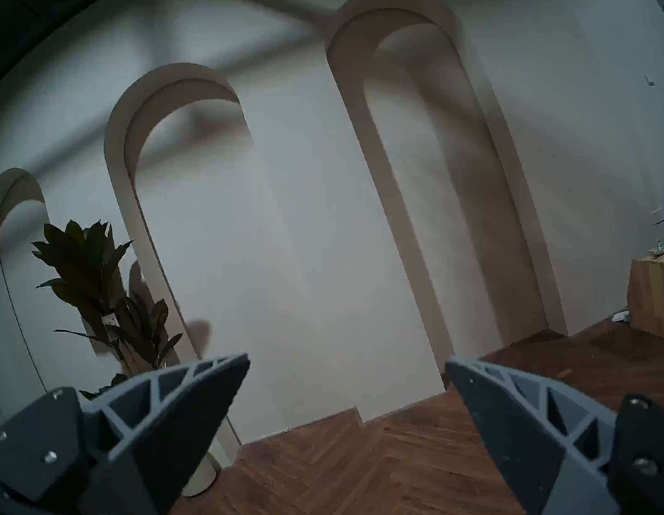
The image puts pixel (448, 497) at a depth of 90 centimeters.
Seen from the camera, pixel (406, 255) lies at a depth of 173 centimeters.
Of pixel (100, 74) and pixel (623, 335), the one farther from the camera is pixel (100, 74).
